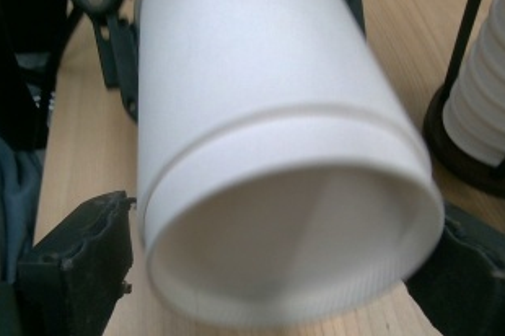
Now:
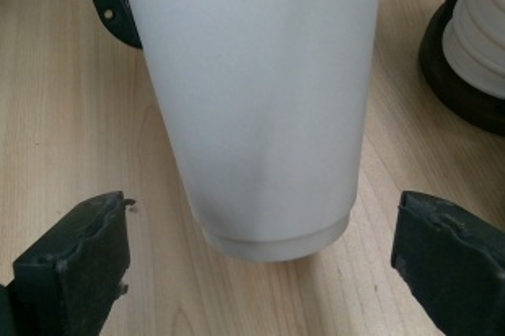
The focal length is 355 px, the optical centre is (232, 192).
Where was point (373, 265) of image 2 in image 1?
[386, 306]
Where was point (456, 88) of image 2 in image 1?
[456, 156]
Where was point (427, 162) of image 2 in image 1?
hidden
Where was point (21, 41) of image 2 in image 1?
[84, 102]
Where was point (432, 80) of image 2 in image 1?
[435, 147]
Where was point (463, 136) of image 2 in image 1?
[463, 196]
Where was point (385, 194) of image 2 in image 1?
hidden
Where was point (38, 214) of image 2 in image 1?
hidden
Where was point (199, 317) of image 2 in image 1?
out of view
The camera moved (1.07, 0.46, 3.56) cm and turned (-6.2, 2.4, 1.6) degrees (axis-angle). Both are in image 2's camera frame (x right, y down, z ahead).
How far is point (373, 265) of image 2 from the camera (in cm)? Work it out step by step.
In image 1: (386, 306)
Lens distortion: small
With the camera's turn undone = (386, 306) rotated by (6.2, -2.4, -1.6) degrees = (367, 259)
Disparity in x = 367 - 373 = -6 px, too small to triangulate
Depth: about 16.9 cm
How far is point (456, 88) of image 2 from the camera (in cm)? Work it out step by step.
In image 1: (456, 156)
Lens distortion: small
With the camera's turn undone = (456, 156) rotated by (6.2, -2.4, -1.6) degrees = (438, 112)
Disparity in y = 112 - 88 = 24 px
Pixels from centre = 112 - 192 = -80 px
Depth = (focal length * move down - pixels from centre * move ahead) / disparity = (355 * 0.46 - (-80) * 3.56) / 24 = (163.3 - (-284.8)) / 24 = 448.1 / 24 = 18.7 cm
